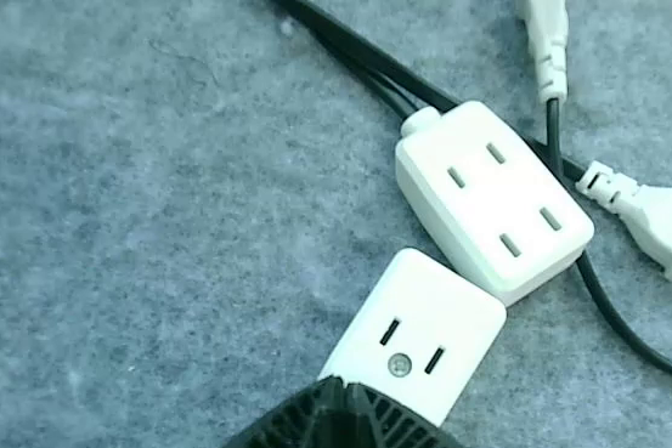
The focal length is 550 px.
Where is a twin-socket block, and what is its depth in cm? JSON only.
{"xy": [493, 196], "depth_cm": 12.8}
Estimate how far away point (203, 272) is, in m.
0.138
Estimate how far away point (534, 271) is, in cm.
12.4
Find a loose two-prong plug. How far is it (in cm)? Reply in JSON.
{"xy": [670, 230], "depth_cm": 14.1}
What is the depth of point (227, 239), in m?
0.140
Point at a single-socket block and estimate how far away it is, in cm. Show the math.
Pixel: (414, 334)
Edge pixels: (384, 392), (457, 274)
Span in the image = √((457 − 384)² + (392 − 274)²) = 139 px
Actual span ≈ 3.0 cm
Depth = focal length × actual span / span in the image = 550 × 3.0 / 139 = 11.9 cm
